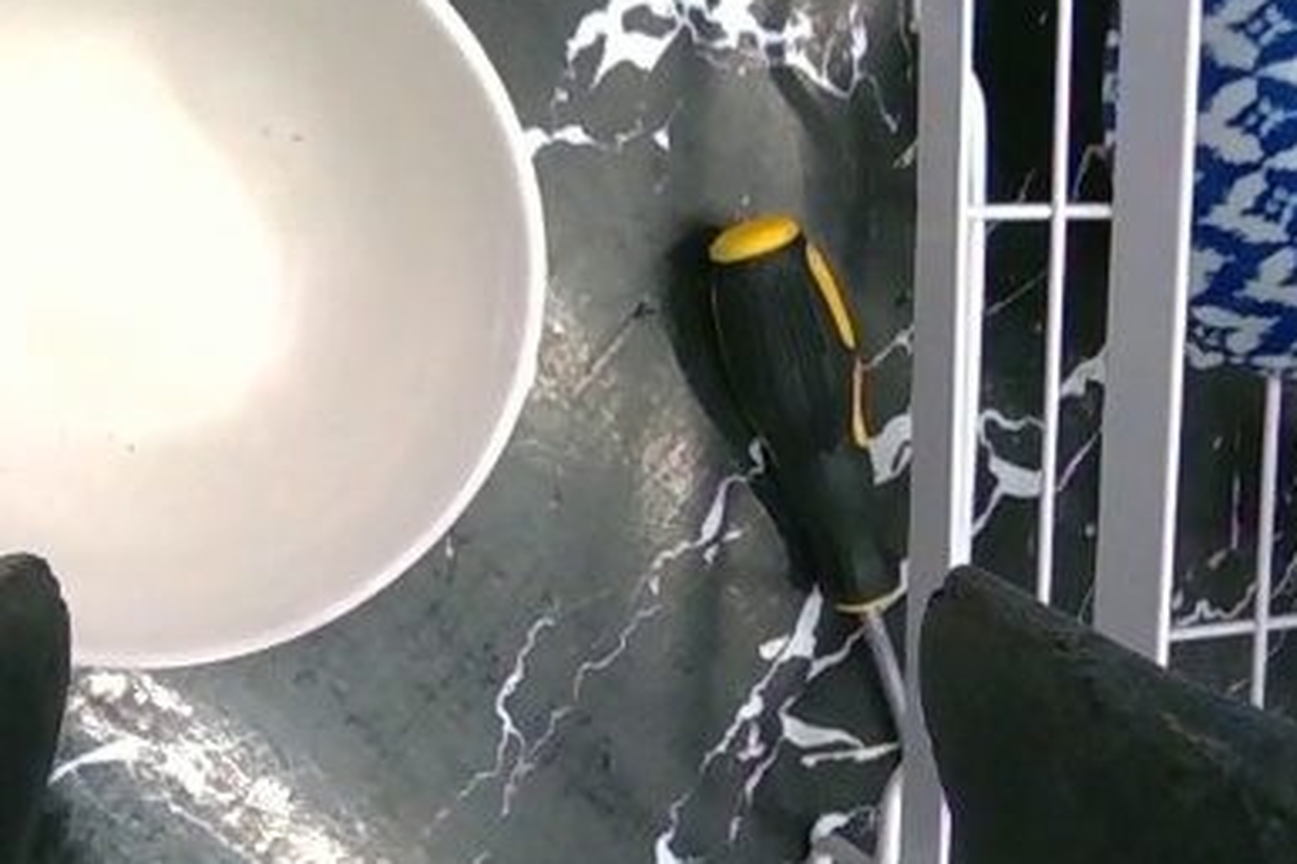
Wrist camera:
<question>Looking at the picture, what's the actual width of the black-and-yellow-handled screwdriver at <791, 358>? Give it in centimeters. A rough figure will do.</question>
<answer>I'd put it at 2 cm.</answer>
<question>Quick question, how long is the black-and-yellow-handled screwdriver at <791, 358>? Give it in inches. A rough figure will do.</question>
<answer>About 3 in, I think.</answer>
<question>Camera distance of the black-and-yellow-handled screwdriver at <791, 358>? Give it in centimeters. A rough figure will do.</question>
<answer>Its depth is about 28 cm.</answer>
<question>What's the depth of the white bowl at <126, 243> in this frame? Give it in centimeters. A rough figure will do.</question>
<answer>The camera is 26 cm from the white bowl at <126, 243>.</answer>
